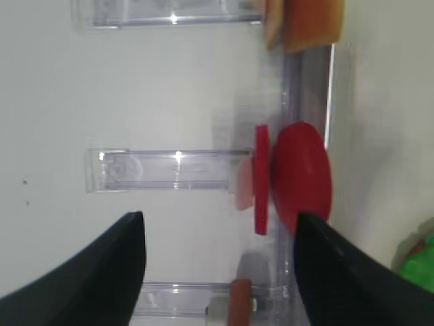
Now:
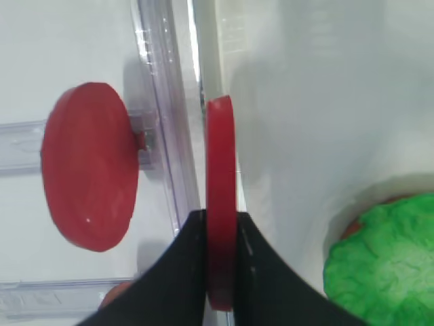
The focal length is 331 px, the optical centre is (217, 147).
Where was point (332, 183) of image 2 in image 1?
[405, 213]
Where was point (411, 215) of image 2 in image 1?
out of view
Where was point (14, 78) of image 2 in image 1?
[187, 119]
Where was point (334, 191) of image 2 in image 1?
[406, 220]
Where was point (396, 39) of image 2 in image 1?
out of view
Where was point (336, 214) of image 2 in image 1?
[406, 238]
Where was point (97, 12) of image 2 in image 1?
[256, 82]
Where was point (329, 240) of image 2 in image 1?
[399, 260]
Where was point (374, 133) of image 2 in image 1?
out of view
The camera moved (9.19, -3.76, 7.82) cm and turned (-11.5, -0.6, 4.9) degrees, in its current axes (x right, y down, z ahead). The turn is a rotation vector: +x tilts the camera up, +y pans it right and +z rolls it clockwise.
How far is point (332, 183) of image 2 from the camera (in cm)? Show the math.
Match in image 1: (405, 213)
Lens distortion: small
With the camera's turn undone = (405, 213) rotated by (11.5, 0.6, -4.9) degrees = (409, 130)
Shift in x = 409 - 332 = 77 px
Pixels from centre = 409 - 217 = 192 px
Depth = (focal length * move right - pixels from centre * move ahead) / shift = (331 * 9.19 - 192 * 7.82) / 77 = (3041.89 - 1501.44) / 77 = 1540.45 / 77 = 20.0 cm
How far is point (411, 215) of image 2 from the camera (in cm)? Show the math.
Match in image 1: out of view, so can't triangulate
Estimated depth: about 18.9 cm
